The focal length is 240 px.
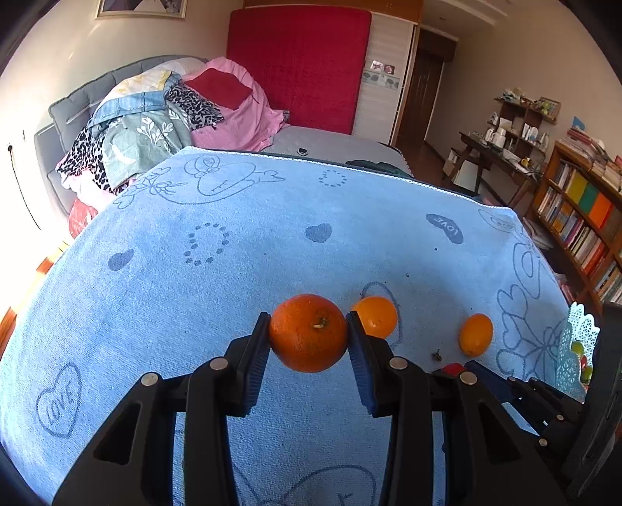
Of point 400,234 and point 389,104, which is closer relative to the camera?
point 400,234

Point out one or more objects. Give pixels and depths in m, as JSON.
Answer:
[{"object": "blue towel", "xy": [233, 273], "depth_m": 0.219}]

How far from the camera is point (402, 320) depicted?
0.207 metres

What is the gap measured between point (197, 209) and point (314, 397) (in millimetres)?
255

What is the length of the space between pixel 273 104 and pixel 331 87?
0.745 metres

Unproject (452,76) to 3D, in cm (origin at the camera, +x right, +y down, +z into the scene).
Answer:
(274.0, -343.9, 294.0)

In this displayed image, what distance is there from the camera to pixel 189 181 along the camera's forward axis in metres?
0.329

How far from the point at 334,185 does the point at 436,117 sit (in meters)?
5.097

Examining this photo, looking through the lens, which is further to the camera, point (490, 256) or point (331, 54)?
point (331, 54)

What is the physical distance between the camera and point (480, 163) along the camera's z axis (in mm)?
2052

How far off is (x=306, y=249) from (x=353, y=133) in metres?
3.122

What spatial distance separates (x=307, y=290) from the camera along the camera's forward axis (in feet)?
0.717

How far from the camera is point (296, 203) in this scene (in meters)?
0.319

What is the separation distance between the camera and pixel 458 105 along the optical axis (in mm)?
2828

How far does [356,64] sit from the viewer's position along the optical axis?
2.067 m

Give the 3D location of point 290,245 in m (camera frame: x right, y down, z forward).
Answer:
(-0.020, -0.013, 0.259)

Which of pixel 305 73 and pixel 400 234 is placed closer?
pixel 400 234

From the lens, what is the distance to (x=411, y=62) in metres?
2.158
